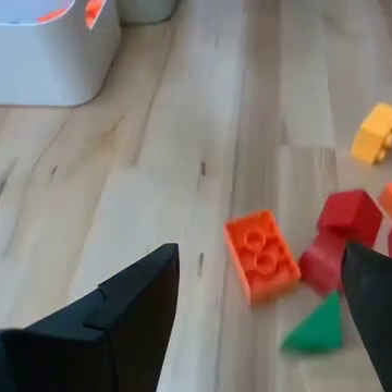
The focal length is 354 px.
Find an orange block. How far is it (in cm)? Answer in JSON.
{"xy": [262, 253], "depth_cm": 20.8}
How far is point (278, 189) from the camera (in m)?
0.26
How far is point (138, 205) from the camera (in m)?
0.26
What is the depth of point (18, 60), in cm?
27.4
